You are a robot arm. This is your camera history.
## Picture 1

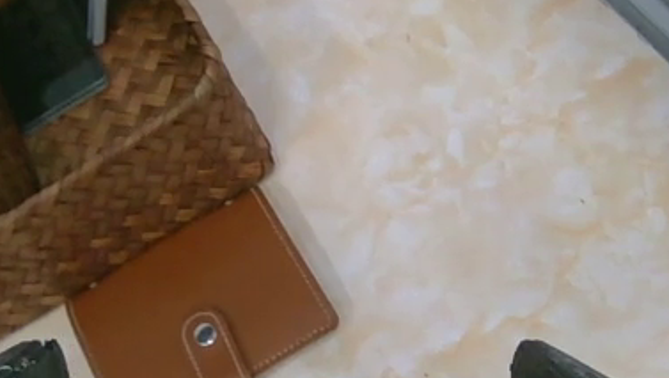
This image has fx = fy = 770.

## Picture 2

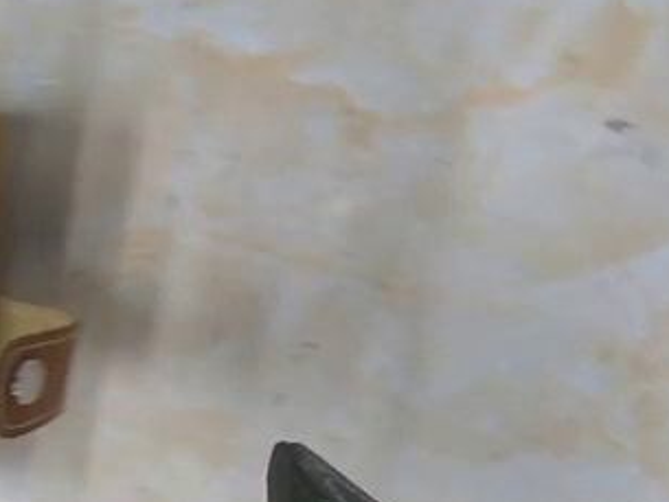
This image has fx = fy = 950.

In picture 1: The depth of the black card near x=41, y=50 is 42 centimeters.
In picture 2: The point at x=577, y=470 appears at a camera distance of 22 centimeters.
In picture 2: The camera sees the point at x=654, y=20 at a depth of 22 centimeters.
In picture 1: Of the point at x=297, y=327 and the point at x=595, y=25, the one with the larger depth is the point at x=595, y=25.
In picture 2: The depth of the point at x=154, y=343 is 24 centimeters.
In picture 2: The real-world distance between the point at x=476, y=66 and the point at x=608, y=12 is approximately 3 centimeters.
